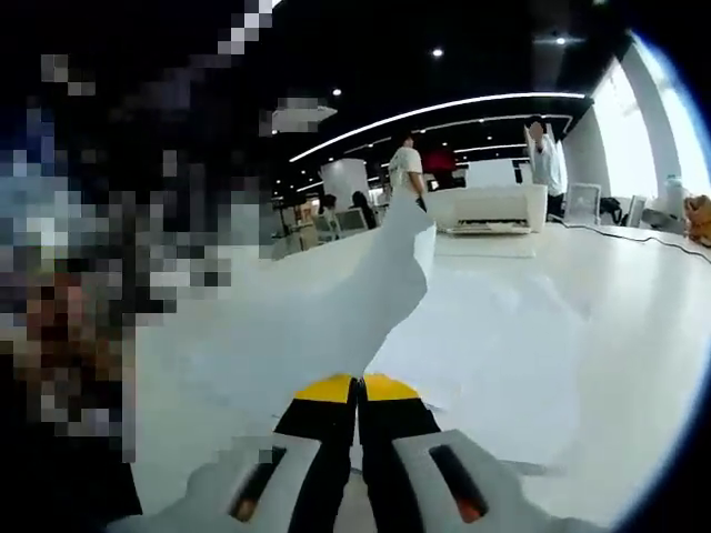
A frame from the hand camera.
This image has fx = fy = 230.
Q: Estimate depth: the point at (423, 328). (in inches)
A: approximately 8.4 in
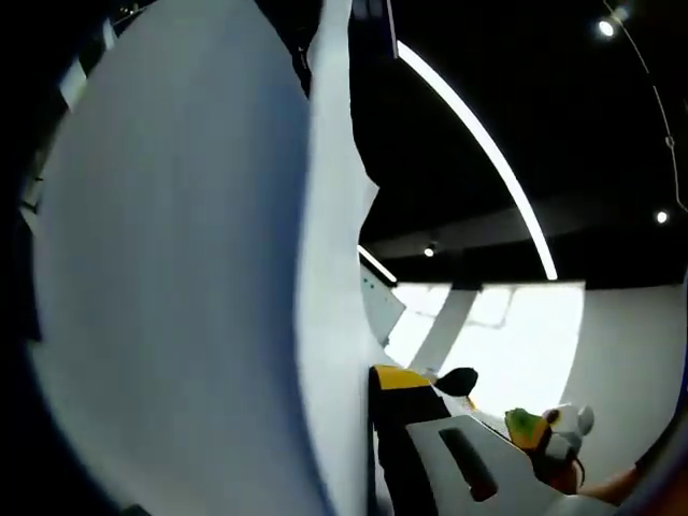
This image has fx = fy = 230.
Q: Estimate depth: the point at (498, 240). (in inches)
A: approximately 98.1 in
